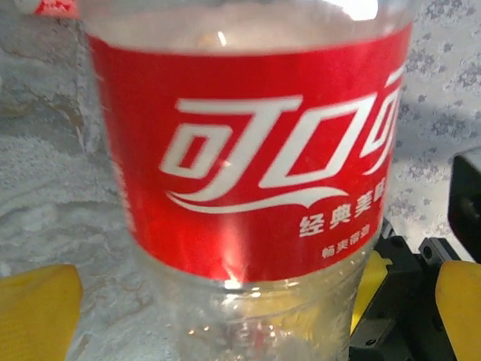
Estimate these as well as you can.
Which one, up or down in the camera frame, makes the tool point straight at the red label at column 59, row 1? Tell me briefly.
Should be up.

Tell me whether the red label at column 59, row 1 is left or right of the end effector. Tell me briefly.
Left, as far as I can tell.

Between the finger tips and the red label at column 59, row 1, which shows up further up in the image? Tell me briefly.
In the image, the red label at column 59, row 1 appears further up.

